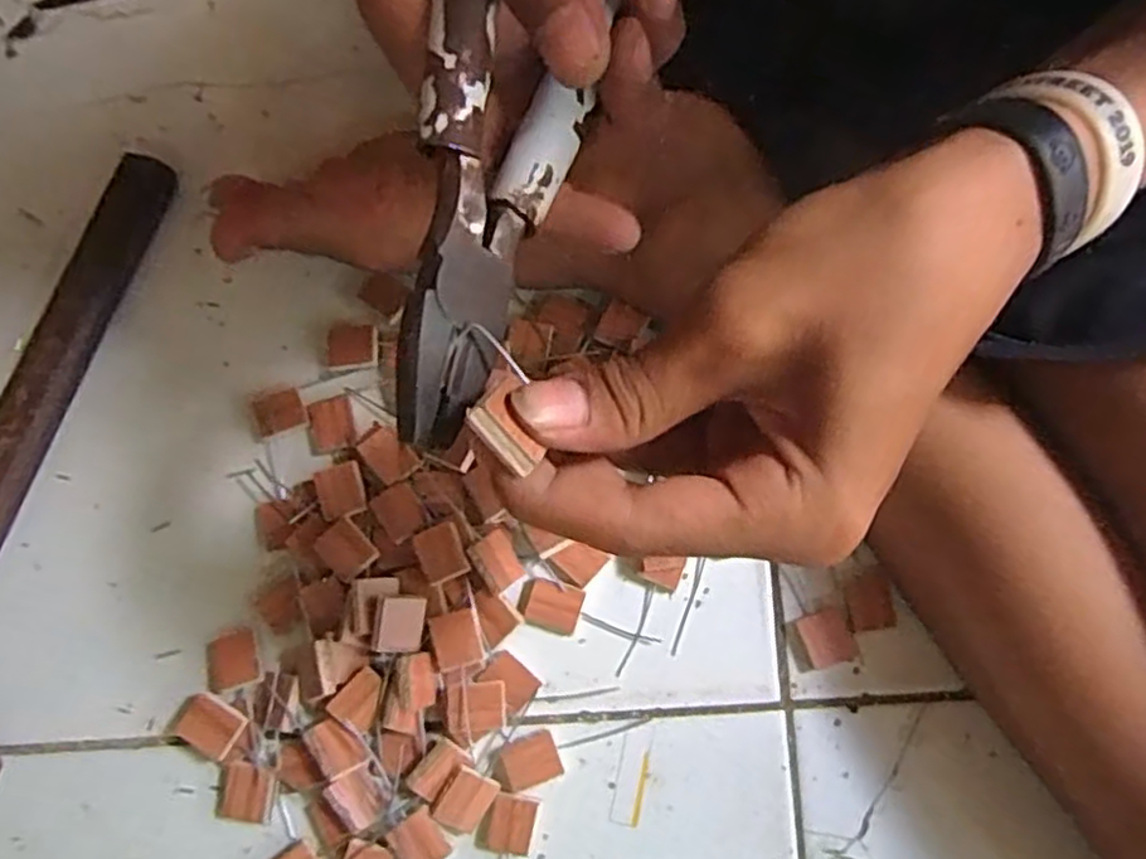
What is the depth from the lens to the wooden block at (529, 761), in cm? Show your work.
Edges: (494, 772), (558, 751)
True span parallel to the image plane ≈ 2.9 cm
Span in pixels = √((558 − 494)² + (772 − 751)²) = 67 px
Focal length ≈ 820 px
Distance from the camera = focal length × true span ÷ span in pixels = 820 × 2.9 ÷ 67 = 35.5 cm
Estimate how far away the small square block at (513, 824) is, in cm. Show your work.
Edges: (514, 794), (501, 854)
True span parallel to the image plane ≈ 2.7 cm
Span in pixels = √((514 − 501)² + (854 − 794)²) = 61 px
Distance from the camera = focal length × true span ÷ span in pixels = 820 × 2.7 ÷ 61 = 36.3 cm
